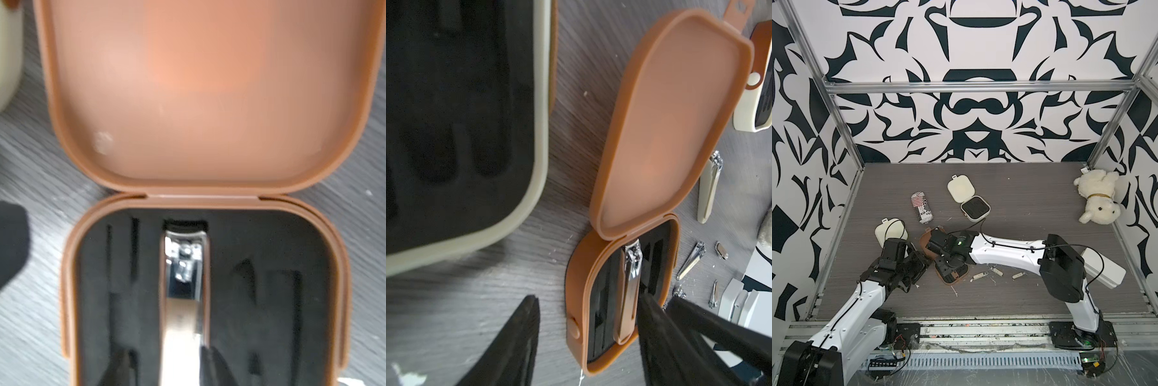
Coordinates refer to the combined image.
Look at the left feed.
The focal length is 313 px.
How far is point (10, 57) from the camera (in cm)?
11.3
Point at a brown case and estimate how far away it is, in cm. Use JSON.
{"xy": [337, 289], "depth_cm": 11.1}
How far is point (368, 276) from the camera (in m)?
0.13
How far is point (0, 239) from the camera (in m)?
0.07
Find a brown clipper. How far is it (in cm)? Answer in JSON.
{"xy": [182, 313], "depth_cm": 11.4}
